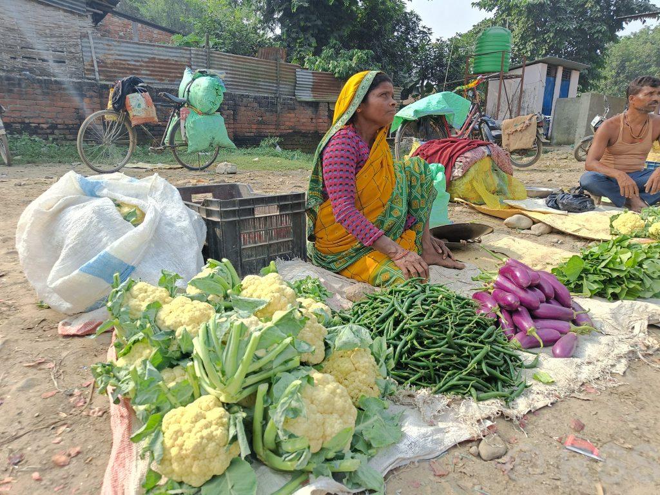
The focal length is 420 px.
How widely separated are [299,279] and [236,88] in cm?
998

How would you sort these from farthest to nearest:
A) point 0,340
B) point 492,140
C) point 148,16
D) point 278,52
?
point 148,16
point 278,52
point 492,140
point 0,340

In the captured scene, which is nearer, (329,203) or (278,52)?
(329,203)

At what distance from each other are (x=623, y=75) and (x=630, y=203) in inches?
1553

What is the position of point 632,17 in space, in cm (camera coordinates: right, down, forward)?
(1208, -920, 1673)

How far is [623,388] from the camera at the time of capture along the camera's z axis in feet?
6.57

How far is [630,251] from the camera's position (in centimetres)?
290

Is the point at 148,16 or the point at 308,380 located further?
the point at 148,16

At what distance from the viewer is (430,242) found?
3561mm

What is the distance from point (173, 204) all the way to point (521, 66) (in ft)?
57.5

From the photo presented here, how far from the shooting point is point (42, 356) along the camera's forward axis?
2.15 meters

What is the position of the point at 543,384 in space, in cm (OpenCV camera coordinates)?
(99, 64, 195)

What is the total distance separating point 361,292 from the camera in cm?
270

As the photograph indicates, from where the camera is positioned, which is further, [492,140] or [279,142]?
[279,142]

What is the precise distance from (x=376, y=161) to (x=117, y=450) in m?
2.29

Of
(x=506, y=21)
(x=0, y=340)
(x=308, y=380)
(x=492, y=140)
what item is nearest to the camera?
(x=308, y=380)

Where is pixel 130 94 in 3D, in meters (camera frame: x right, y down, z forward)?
(-3.15, -2.42, 6.63)

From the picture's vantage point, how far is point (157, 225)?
8.28 feet

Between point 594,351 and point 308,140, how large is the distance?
11.5 meters

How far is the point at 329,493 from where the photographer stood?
4.38 feet

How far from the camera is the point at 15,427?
1.70m

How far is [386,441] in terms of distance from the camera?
4.81 ft

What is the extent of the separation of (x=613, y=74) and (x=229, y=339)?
44.5 m
